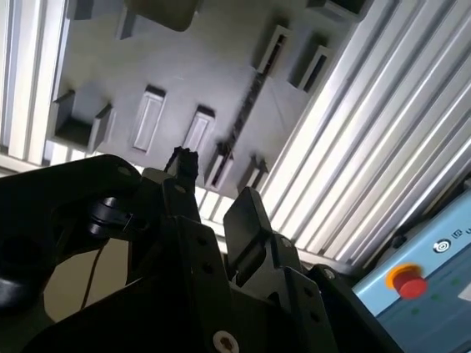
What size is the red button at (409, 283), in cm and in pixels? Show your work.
True size ≈ 2.9 cm
Endpoints: (402, 271), (418, 296)
Apparent size = sqrt((418 - 402)^2 + (296 - 271)^2) = 30 px
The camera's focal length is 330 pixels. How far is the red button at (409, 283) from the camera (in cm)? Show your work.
Distance from the camera = focal length * true size / apparent size = 330 * 2.9 / 30 = 31.9 cm
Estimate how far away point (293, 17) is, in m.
0.258
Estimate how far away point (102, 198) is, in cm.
9.4
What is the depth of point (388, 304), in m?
0.373
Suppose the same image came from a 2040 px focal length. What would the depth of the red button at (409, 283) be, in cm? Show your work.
Distance from the camera = focal length * true size / apparent size = 2040 * 2.9 / 30 = 197.2 cm
